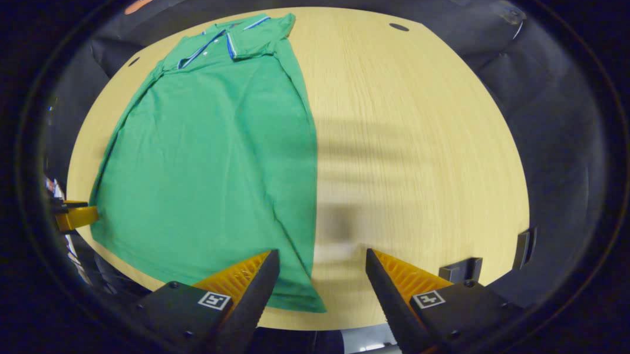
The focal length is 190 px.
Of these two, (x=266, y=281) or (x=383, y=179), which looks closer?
(x=266, y=281)

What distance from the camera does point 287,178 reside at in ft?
0.53

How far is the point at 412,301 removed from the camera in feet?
0.21

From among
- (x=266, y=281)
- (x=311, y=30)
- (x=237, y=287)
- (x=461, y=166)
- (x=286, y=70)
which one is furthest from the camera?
(x=311, y=30)

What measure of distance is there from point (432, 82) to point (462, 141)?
11.5cm

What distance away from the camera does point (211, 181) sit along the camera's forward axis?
0.16 m

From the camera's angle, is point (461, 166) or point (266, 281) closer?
point (266, 281)

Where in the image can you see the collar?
(246, 25)

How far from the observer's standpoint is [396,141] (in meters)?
0.17

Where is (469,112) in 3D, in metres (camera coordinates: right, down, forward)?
(0.227, -0.107, 0.194)

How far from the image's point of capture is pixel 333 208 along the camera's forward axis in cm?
15.6

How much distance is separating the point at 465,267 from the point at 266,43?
429 millimetres

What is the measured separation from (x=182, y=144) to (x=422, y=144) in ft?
0.86

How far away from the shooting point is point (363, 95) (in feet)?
0.64

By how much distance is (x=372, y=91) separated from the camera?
19.6 centimetres

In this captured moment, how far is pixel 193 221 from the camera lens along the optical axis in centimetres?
14.9

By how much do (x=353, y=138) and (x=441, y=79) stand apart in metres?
0.22

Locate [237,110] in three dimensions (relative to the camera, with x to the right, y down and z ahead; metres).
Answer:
(-0.084, -0.081, 0.182)
